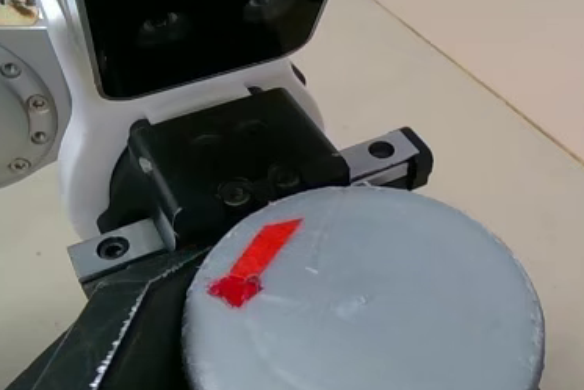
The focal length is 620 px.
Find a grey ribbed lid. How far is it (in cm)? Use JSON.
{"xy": [368, 384], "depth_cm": 7.6}
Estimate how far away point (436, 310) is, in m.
0.085
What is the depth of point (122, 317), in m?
0.070
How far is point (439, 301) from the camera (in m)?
0.086
